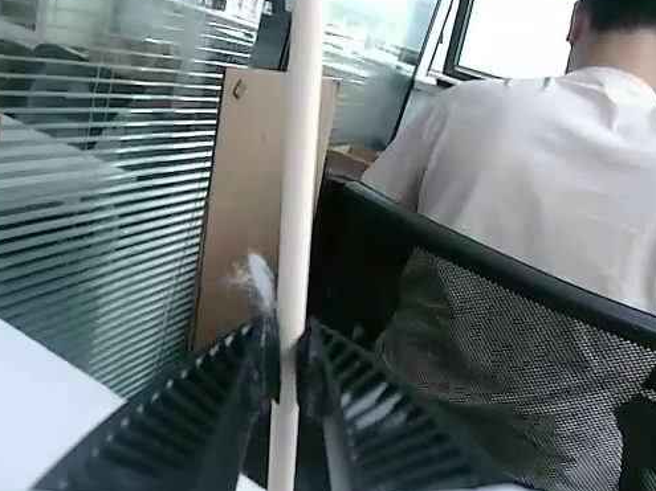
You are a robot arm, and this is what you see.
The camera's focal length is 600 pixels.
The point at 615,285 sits 73.4 cm from the camera.
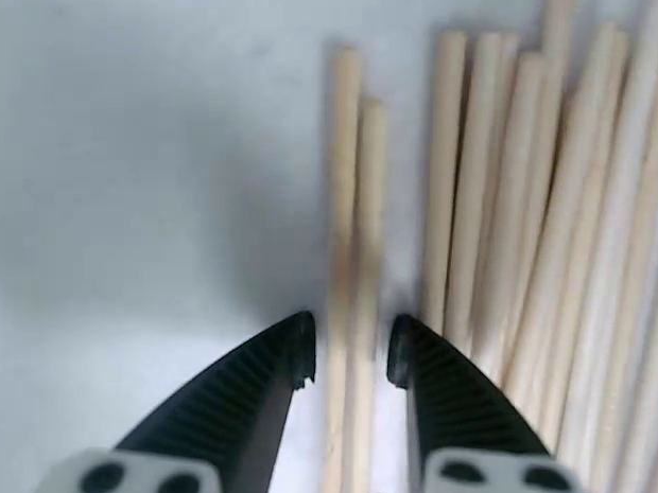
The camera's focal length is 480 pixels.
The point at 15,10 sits 10.7 cm from the camera.
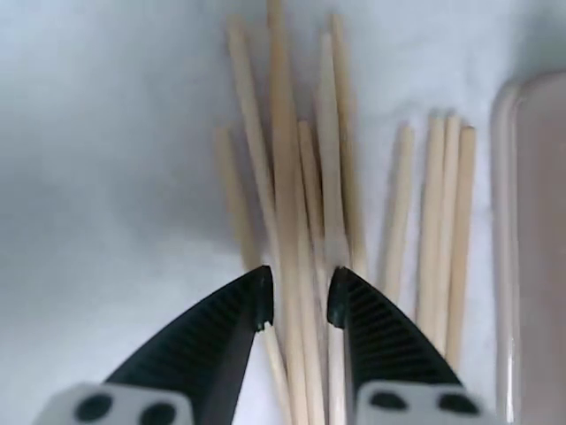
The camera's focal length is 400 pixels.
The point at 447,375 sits 8.3 cm from the camera.
